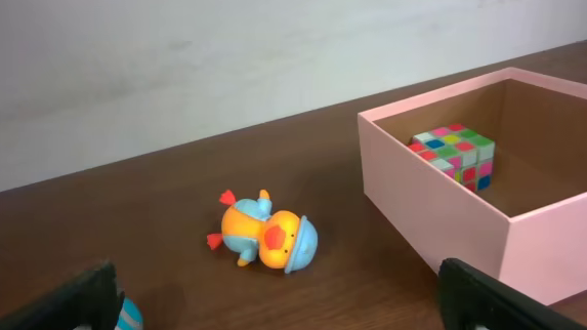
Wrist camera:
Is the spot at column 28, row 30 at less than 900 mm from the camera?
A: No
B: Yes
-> B
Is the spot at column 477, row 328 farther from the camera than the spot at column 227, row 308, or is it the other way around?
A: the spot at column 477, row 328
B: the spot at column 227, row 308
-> B
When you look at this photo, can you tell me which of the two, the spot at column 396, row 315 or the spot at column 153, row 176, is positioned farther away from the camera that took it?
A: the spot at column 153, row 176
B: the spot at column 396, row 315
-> A
